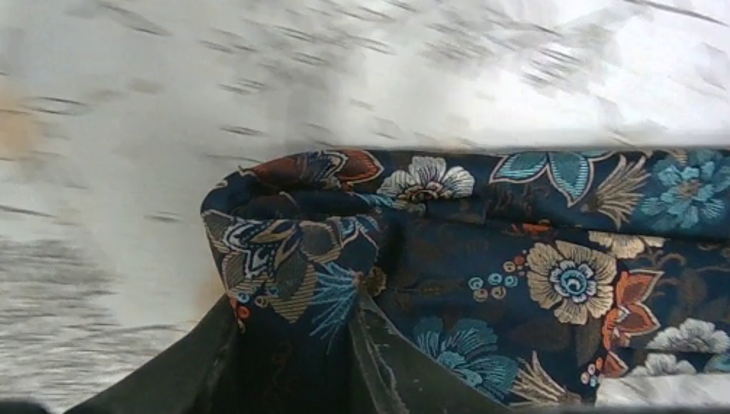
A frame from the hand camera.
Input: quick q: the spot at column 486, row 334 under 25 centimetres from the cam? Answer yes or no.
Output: Yes.
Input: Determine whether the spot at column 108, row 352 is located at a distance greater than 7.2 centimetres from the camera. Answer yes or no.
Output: Yes.
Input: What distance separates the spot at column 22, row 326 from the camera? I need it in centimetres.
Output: 14.6 centimetres.
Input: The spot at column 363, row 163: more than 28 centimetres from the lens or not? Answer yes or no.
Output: No.
